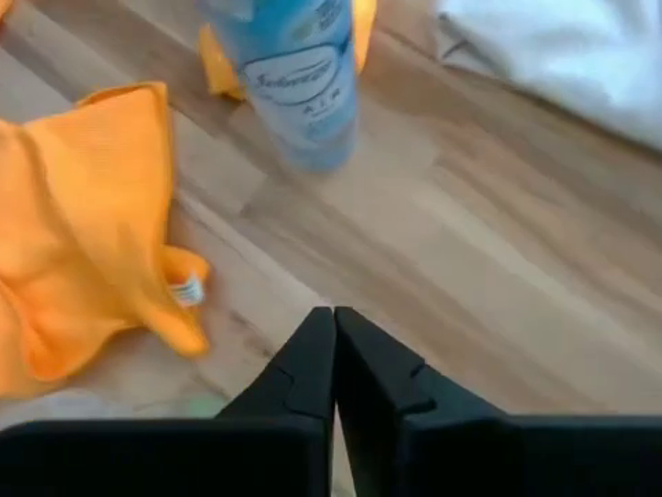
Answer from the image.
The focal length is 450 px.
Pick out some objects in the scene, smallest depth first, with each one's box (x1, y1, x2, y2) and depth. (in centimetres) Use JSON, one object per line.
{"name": "blue spray can", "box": [201, 0, 357, 171], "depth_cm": 16.9}
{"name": "orange cloth", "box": [199, 0, 377, 101], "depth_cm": 30.5}

